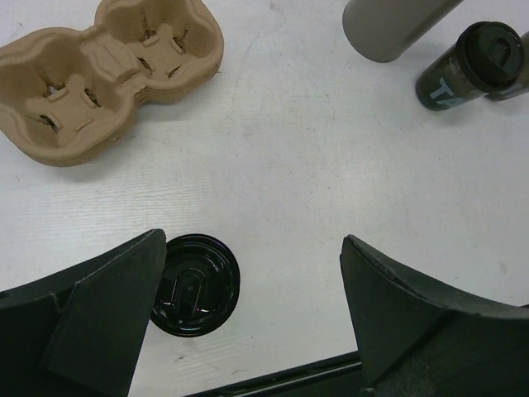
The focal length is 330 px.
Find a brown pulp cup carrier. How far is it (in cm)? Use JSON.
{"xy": [74, 86], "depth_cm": 31.1}
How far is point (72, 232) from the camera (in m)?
0.313
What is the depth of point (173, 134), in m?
0.357
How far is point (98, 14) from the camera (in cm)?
28.8
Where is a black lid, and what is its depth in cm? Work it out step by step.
Pixel: (197, 295)
Edges: (187, 336), (210, 237)
Apparent size = √((210 - 187)² + (336 - 237)²) = 102 px
Actual size ≈ 9.2 cm
Distance from the camera = focal length × actual size / apparent size = 330 × 9.2 / 102 = 29.8 cm
